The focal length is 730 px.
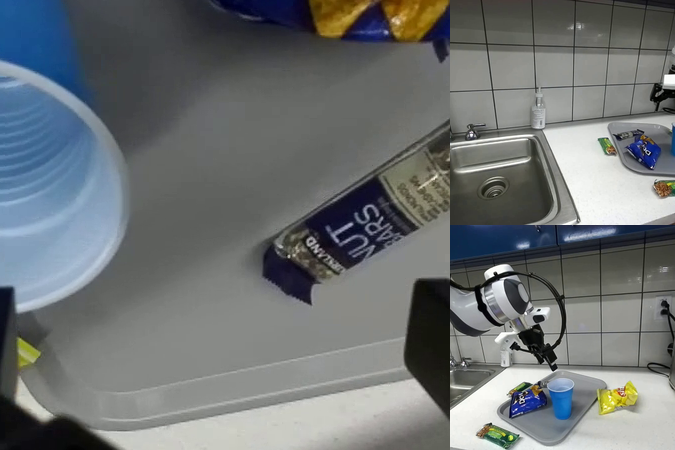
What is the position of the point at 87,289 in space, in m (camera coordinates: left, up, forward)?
(0.074, -0.035, 0.389)

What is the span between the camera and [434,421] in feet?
1.688

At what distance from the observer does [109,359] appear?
43.0 cm

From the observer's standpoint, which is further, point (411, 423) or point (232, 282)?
point (411, 423)

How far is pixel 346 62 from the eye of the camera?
0.323 metres

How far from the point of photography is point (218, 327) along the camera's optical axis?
0.422 meters

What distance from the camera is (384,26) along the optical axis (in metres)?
0.245

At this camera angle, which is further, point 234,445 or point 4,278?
point 234,445

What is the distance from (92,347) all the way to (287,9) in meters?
0.244

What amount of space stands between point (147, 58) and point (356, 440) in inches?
12.87

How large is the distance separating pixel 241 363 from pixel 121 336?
0.250 ft

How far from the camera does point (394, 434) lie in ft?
1.704

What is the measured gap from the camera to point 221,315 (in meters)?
0.416

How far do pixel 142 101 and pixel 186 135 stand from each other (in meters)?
0.027

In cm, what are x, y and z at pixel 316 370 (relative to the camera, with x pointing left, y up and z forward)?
(-5.2, -8.6, 44.9)

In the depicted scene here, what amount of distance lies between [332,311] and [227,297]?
0.199ft

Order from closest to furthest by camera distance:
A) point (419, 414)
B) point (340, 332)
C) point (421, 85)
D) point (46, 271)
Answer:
point (46, 271) → point (421, 85) → point (340, 332) → point (419, 414)

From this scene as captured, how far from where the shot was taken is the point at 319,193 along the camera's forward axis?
0.368 m

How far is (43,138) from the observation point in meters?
0.250

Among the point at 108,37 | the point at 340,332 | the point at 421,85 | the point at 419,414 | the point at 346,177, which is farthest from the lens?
the point at 419,414

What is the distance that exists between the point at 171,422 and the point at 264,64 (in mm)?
242

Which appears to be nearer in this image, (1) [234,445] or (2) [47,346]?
(2) [47,346]

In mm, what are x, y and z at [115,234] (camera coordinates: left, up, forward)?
(32, -3, 210)
